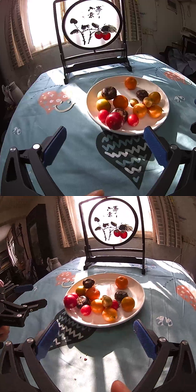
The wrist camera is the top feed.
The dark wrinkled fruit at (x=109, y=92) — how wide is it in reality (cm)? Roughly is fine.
Approx. 4 centimetres
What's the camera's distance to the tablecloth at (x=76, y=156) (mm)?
Approx. 184 millimetres
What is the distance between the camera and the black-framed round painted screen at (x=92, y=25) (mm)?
Approx. 368 millimetres
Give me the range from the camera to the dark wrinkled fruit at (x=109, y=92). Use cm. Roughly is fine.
Approx. 26 centimetres
